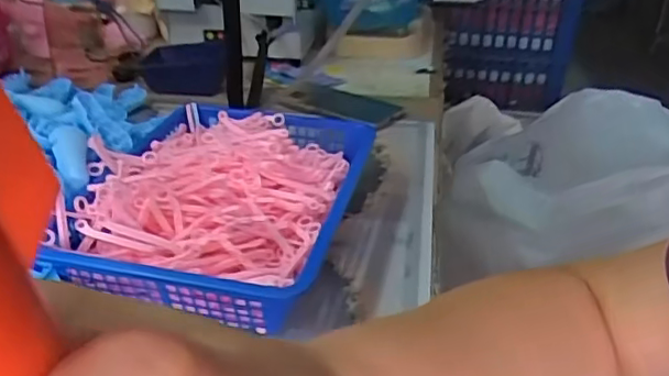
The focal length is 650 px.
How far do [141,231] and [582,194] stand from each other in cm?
56.9

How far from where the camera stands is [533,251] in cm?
88.0

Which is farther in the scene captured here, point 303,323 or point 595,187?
point 595,187

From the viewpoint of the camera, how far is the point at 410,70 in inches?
38.54

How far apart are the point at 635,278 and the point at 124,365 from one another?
0.274m

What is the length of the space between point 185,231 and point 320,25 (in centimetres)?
58.7

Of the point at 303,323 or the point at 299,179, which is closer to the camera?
the point at 303,323

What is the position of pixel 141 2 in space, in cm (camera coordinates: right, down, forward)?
(-29.7, -28.5, 99.8)

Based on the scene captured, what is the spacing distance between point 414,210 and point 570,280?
1.051ft

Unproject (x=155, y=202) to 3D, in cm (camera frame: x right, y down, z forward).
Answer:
(-14.0, 1.2, 51.0)

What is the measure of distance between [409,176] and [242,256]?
26.2 cm

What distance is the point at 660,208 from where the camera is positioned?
0.852 meters

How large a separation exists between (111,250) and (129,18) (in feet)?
2.031

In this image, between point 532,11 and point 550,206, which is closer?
point 550,206

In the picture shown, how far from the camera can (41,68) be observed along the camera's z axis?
0.969m

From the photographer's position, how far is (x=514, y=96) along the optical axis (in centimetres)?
159.6

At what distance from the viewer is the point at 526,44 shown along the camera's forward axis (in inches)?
59.69

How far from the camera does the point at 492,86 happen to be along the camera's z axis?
5.174ft

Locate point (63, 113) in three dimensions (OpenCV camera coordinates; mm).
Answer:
(-250, -68, 599)

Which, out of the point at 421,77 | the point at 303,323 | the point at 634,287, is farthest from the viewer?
the point at 421,77

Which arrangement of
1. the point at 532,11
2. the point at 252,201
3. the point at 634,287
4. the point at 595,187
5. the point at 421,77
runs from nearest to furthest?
the point at 634,287
the point at 252,201
the point at 595,187
the point at 421,77
the point at 532,11

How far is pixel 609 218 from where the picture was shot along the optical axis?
851 millimetres

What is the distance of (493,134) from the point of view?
4.492ft
